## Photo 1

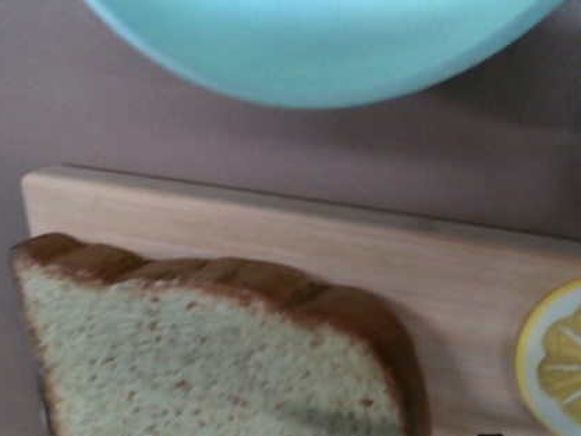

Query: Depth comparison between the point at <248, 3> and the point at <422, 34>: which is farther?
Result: The point at <248, 3>.
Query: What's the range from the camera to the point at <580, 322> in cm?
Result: About 13.8 centimeters.
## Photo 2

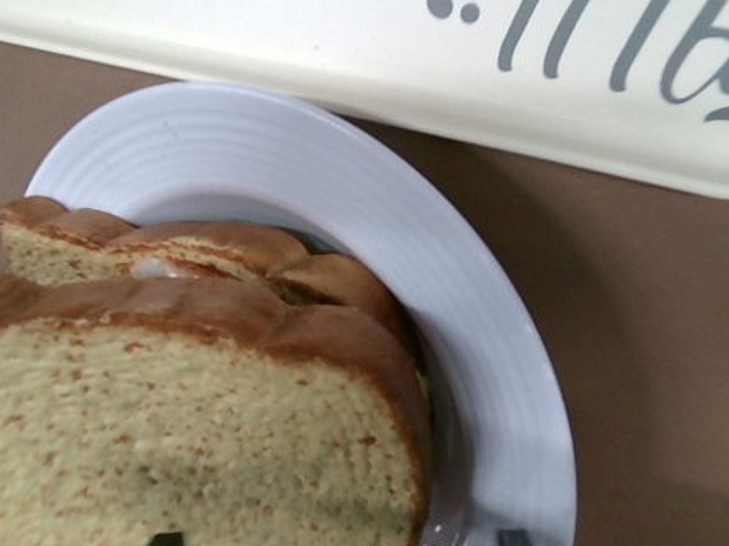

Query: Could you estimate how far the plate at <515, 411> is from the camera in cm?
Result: About 15.9 centimeters.
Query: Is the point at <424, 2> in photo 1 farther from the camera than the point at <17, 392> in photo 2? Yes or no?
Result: No.
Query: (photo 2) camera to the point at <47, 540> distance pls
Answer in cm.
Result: About 17.5 centimeters.
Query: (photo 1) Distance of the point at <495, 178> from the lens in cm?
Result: About 14.9 centimeters.
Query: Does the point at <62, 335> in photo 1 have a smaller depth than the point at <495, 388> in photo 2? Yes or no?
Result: No.
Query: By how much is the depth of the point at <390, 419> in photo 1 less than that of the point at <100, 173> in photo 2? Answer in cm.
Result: 5.2 centimeters.
